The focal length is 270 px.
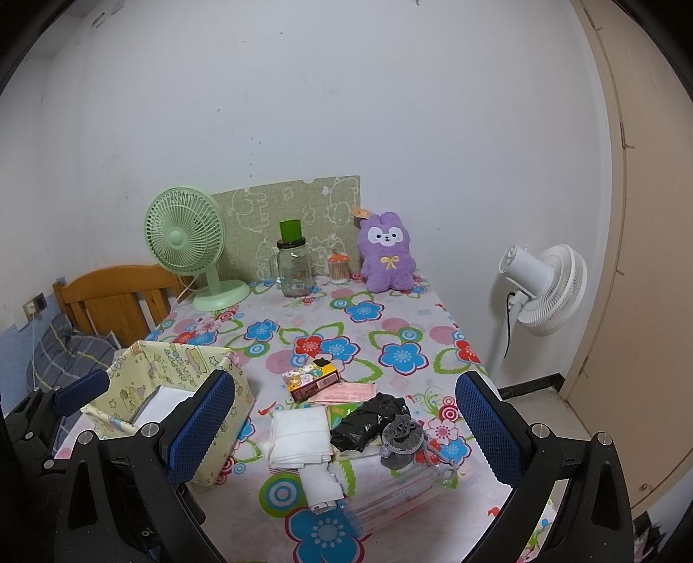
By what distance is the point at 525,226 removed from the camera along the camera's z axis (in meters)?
0.721

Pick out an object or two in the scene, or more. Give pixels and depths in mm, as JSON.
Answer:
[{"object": "white fan", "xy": [542, 290], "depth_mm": 602}, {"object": "pink slip", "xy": [347, 393], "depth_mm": 347}, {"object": "crumpled black bag", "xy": [366, 427], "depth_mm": 245}, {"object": "worktop", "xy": [390, 338], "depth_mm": 469}, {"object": "small grey drawstring pouch", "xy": [401, 442], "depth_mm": 225}, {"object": "cartoon-printed carton", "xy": [310, 381], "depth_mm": 342}]

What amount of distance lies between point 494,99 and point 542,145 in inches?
8.97

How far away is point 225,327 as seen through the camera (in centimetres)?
55.1

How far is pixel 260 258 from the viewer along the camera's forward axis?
0.767 m

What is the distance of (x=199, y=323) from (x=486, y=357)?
1004 millimetres

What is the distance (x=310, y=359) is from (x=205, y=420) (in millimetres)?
356

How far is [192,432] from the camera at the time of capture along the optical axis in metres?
0.070

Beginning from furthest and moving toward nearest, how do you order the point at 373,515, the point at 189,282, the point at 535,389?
the point at 535,389 → the point at 189,282 → the point at 373,515

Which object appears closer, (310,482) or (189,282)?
(310,482)

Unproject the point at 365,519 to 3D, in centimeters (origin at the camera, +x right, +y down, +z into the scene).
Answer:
(1.9, 20.3, 17.9)

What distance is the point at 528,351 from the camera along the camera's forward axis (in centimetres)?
95.3

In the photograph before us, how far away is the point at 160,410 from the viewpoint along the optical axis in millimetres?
310

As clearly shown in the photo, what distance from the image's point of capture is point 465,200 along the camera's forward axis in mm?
695

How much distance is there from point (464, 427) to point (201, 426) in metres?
0.306

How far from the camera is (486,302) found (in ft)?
2.749

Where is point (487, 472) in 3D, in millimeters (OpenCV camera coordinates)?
(157, 192, 213)

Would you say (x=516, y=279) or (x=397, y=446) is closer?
(x=397, y=446)
